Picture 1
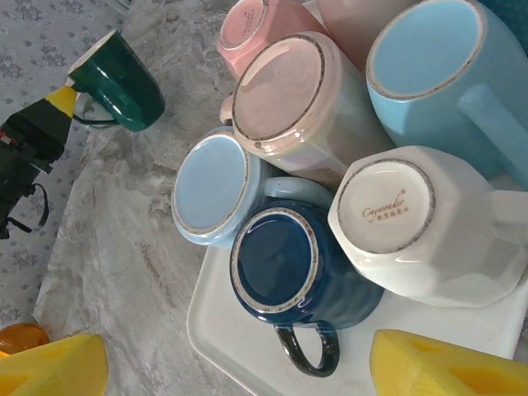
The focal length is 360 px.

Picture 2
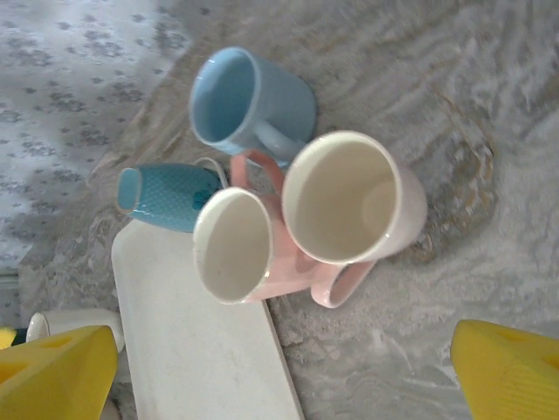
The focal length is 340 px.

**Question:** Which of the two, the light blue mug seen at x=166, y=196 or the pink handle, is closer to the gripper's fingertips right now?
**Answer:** pink handle

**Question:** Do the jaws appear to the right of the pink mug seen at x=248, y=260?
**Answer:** Yes

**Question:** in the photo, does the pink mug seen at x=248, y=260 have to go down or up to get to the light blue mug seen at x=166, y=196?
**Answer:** up

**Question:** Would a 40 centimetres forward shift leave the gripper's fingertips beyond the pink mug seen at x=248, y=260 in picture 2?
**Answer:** Yes

